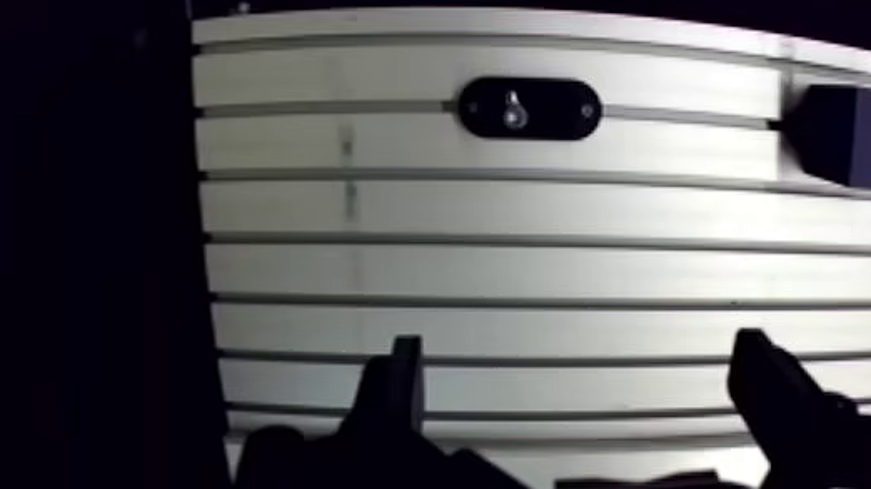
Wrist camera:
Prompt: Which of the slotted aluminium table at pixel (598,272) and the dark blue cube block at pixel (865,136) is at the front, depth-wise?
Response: dark blue cube block

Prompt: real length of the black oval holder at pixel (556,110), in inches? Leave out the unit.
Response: 4.3

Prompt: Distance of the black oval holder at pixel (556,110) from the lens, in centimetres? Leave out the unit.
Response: 44.8

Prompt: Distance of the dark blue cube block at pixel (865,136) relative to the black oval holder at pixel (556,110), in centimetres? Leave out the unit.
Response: 23.2

